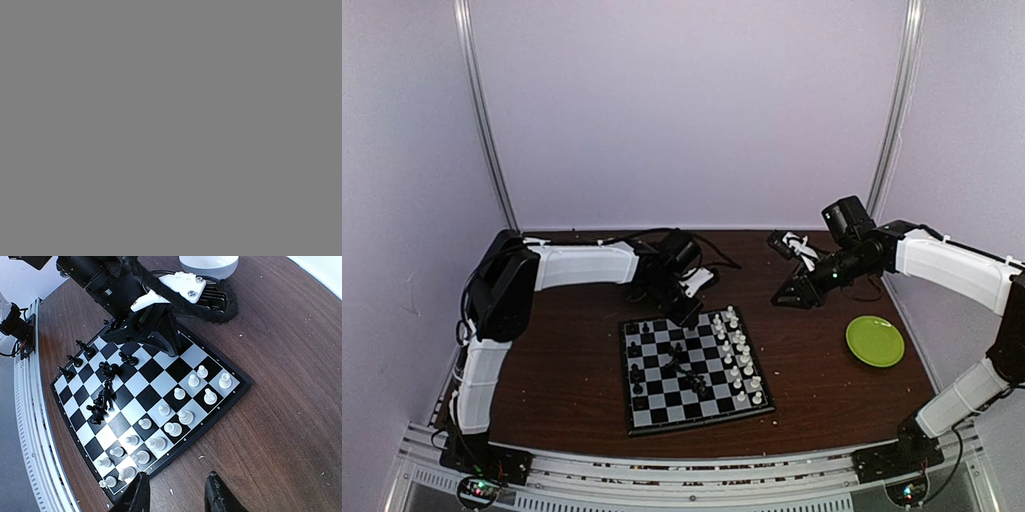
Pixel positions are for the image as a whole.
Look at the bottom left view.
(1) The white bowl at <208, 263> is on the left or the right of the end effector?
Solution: right
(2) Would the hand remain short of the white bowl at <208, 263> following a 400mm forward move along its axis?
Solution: No.
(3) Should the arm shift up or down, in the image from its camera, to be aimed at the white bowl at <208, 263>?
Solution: up
